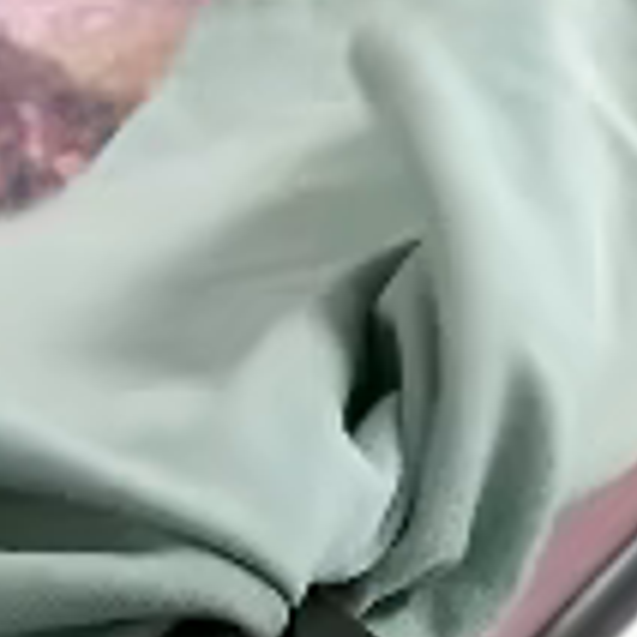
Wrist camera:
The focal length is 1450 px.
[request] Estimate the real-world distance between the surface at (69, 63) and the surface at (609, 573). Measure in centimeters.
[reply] 40.3 centimeters
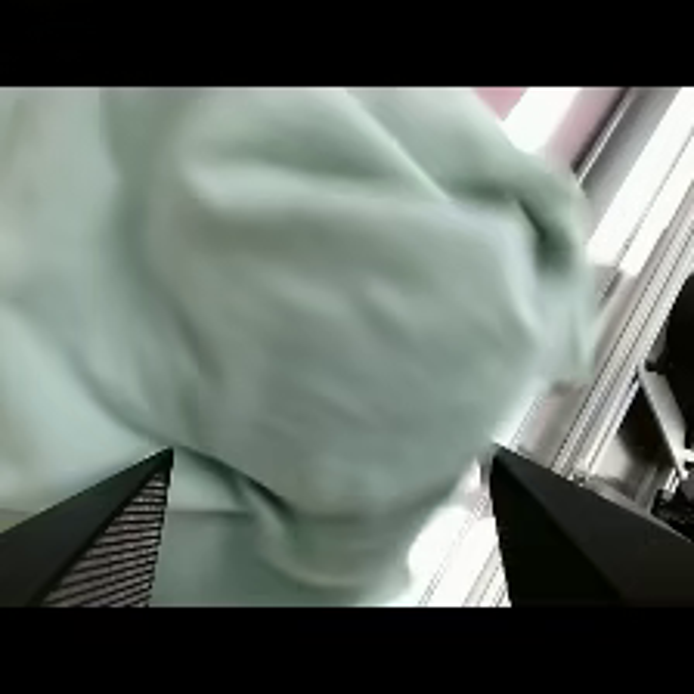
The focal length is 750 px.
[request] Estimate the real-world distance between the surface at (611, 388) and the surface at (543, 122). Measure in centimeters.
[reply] 19.0 centimeters
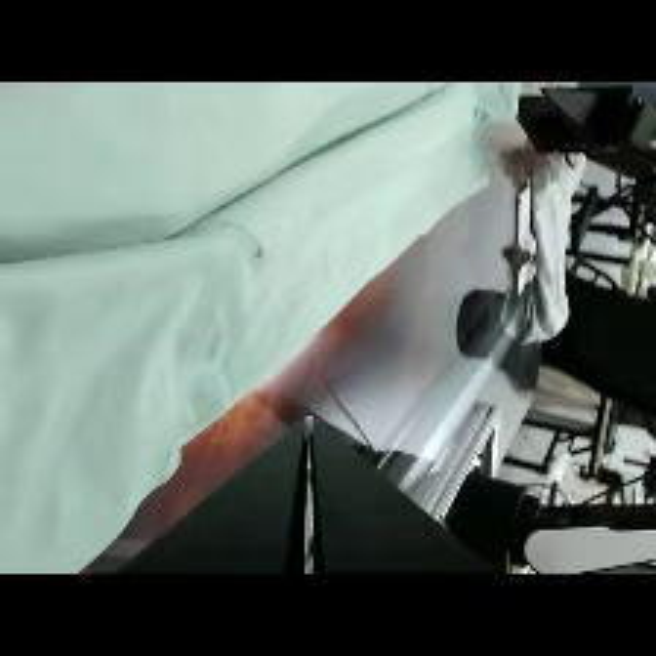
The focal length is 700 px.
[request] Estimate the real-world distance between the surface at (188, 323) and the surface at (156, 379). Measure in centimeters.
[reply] 3.2 centimeters
